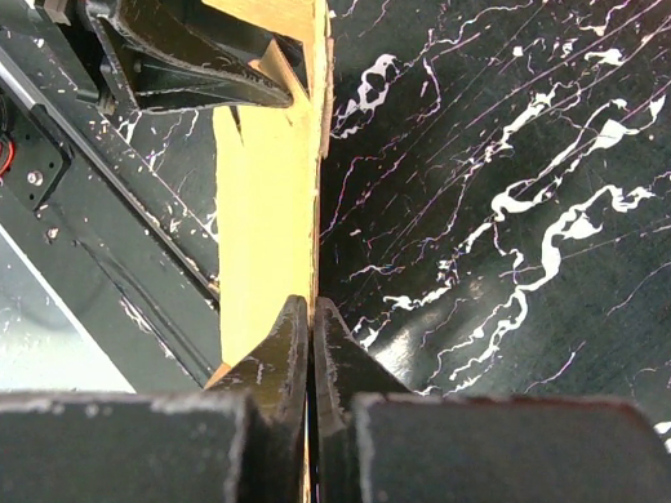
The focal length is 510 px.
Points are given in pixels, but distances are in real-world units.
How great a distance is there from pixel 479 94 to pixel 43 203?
406mm

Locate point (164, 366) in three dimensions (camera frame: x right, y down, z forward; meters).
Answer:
(-0.153, 0.103, 0.447)

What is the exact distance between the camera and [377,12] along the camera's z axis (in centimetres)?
36.2

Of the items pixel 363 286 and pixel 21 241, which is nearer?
pixel 363 286

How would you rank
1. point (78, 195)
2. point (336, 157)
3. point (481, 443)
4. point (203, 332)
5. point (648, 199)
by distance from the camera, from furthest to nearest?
1. point (78, 195)
2. point (203, 332)
3. point (336, 157)
4. point (648, 199)
5. point (481, 443)

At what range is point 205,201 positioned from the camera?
422mm

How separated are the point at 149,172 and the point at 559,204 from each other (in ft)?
1.083

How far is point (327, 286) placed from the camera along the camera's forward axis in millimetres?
395

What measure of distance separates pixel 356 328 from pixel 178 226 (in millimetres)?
178

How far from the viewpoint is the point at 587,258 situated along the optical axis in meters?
0.335

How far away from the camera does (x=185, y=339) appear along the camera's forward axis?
44.0 centimetres

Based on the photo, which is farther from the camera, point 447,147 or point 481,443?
point 447,147

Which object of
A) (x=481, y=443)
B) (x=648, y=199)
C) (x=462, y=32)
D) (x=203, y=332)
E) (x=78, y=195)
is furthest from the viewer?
(x=78, y=195)

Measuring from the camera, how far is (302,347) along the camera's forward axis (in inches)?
3.98

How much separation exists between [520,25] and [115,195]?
357mm

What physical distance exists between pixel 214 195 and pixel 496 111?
228 millimetres

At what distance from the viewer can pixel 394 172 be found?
370 millimetres

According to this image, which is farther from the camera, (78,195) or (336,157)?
(78,195)

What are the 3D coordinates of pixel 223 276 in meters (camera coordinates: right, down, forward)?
(-0.087, 0.019, 0.389)

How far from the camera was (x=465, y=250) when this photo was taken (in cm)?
35.9

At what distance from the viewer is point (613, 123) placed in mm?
323

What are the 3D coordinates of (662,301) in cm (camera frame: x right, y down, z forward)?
(20.7, 3.1, 32.4)

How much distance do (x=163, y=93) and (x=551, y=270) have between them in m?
0.266
